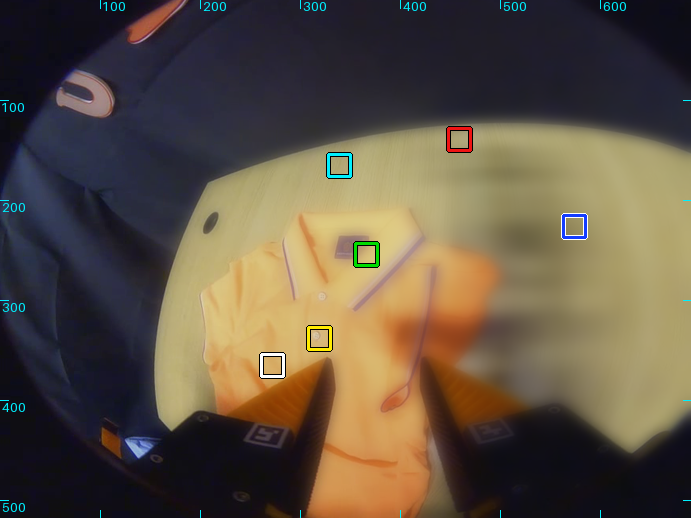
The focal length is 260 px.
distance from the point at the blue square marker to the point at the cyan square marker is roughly 0.318 metres
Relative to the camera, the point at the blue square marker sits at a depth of 0.172 metres.
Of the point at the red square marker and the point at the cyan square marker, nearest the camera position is the point at the red square marker.
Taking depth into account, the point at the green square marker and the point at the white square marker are 0.186 metres apart.
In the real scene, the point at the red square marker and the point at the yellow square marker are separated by 0.321 metres, point to point.
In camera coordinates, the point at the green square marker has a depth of 0.261 metres.
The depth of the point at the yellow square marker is 0.258 metres.
